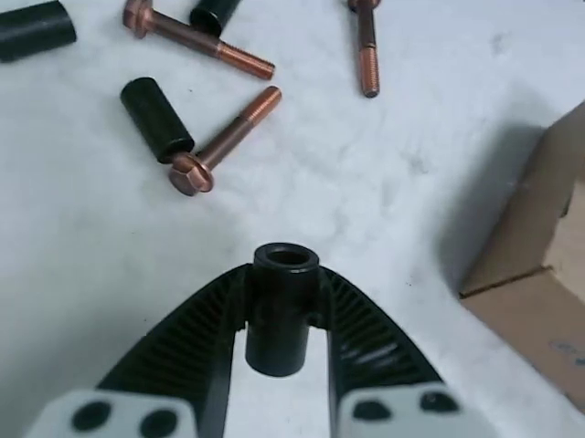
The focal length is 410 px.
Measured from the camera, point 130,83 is 6.9 inches away.
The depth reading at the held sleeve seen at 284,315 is 4.7 inches.
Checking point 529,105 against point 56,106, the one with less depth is point 56,106.
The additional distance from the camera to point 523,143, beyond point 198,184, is 3.3 inches.
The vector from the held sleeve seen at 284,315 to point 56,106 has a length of 5.5 inches.
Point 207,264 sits 6.6 inches from the camera.
